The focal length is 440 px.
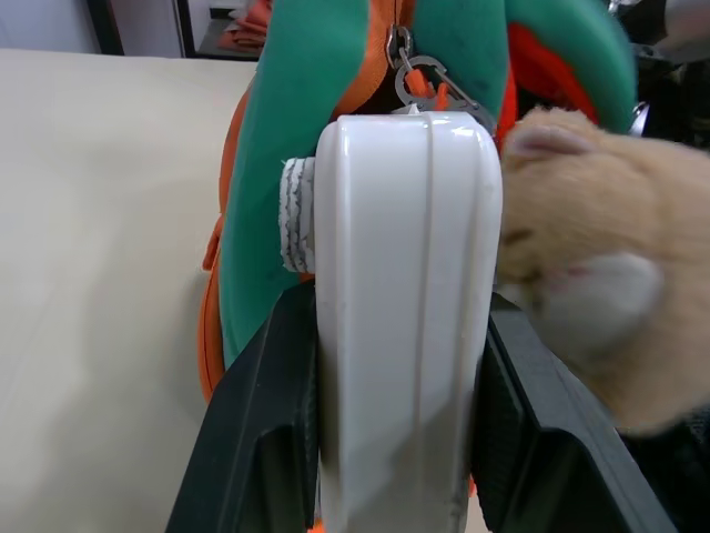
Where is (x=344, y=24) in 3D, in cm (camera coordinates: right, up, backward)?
(-0.2, 5.5, -9.8)

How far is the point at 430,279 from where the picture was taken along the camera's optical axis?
2.57 inches

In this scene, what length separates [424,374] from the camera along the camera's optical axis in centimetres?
6.8

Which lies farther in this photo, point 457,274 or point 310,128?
point 310,128

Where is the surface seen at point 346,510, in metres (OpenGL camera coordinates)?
(-0.001, -0.041, -0.074)

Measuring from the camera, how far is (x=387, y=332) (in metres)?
0.066

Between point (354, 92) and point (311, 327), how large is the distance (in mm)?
59

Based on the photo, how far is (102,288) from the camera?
308mm

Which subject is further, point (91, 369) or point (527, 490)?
point (91, 369)

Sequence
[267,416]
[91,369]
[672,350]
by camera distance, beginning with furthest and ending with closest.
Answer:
[91,369], [672,350], [267,416]

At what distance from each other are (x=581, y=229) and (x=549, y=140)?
24mm

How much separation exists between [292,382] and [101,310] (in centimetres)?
28.6

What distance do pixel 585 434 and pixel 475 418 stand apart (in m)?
0.018

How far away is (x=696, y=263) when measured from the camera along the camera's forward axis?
90 millimetres

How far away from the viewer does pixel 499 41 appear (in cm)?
11.0

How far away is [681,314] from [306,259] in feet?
0.257

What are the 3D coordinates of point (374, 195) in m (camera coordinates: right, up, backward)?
(0.003, 0.011, -0.064)

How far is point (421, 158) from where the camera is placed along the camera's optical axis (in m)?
0.065

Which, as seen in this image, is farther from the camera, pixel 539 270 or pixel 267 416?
pixel 539 270

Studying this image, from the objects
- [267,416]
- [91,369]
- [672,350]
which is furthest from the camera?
[91,369]

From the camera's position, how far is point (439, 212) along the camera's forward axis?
0.211ft

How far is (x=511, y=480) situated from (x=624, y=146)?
86 mm

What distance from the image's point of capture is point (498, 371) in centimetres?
6.4
